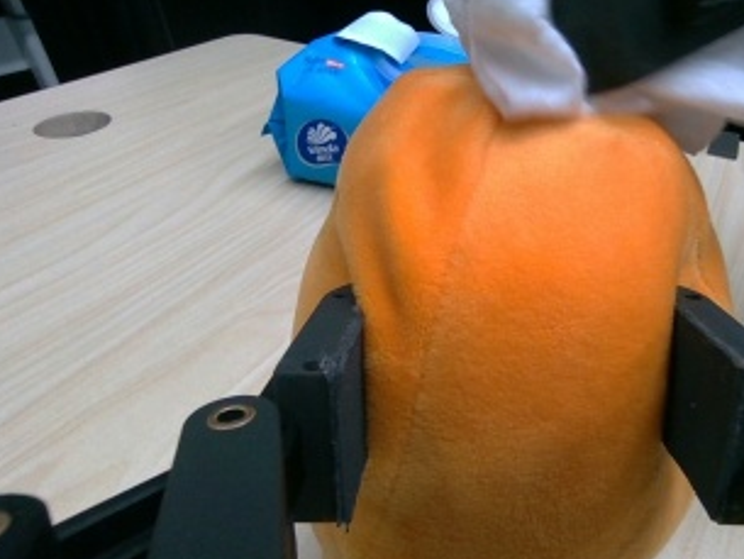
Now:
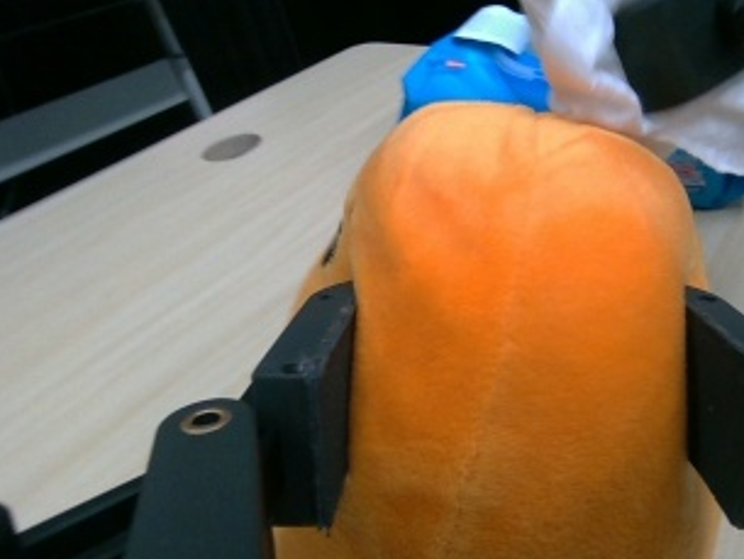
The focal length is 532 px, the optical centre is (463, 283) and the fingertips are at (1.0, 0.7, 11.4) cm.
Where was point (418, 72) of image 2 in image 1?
[293, 68]
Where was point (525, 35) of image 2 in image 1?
[408, 44]
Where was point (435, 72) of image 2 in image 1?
[313, 69]
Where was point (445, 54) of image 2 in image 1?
[325, 53]
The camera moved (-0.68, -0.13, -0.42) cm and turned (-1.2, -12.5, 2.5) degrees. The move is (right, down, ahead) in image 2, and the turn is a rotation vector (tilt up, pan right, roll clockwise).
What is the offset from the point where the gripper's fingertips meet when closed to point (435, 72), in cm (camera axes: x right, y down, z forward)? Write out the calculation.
Match in image 1: (313, 69)
Lens distortion: small, but the parallax is too slight for a reliable depth
Estimated depth ≈ 31.4 cm
Right of the camera ≈ -1.7 cm
Down from the camera ≈ -12.6 cm
Offset = (right, down, depth) - fingertips = (-1.7, -12.6, 31.4) - (1.0, 0.7, 11.4) = (-2.7, -13.3, 20.0) cm
Between the fingers? no
